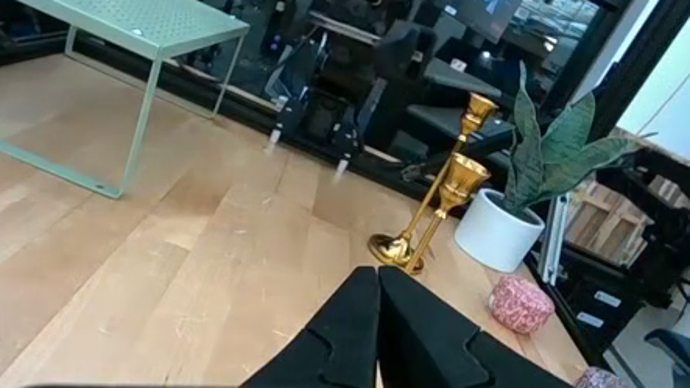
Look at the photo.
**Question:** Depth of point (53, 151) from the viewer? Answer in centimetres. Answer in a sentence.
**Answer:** The distance from the camera to point (53, 151) is 43.8 centimetres.

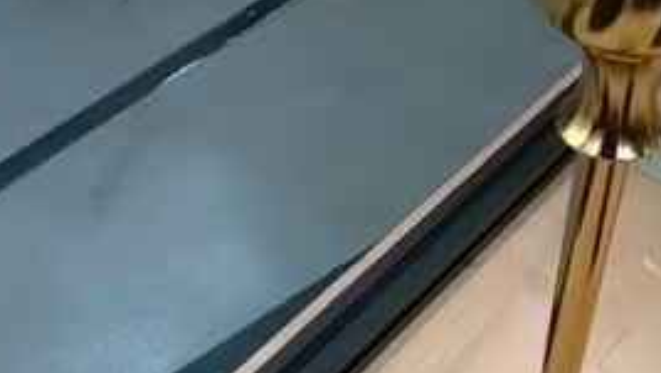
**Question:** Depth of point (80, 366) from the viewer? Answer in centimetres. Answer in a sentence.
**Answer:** The distance from the camera to point (80, 366) is 132.8 centimetres.

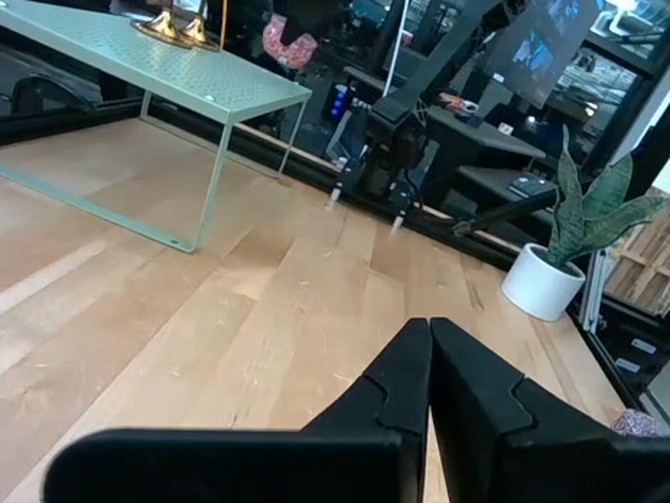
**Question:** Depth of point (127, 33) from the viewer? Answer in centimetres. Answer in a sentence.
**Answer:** The distance from the camera to point (127, 33) is 49.7 centimetres.

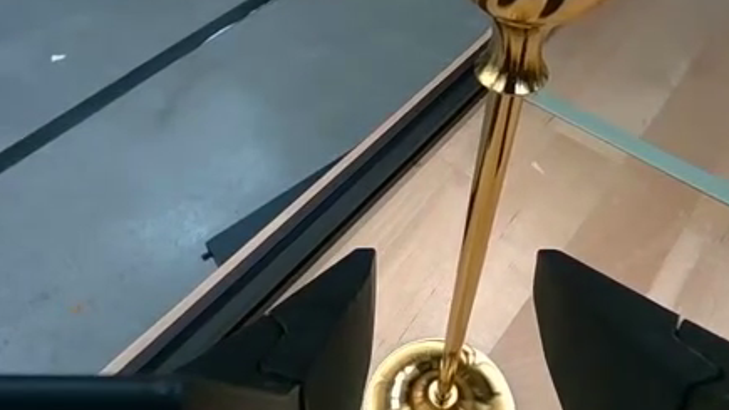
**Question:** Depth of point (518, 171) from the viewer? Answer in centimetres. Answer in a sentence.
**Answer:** The distance from the camera to point (518, 171) is 32.3 centimetres.

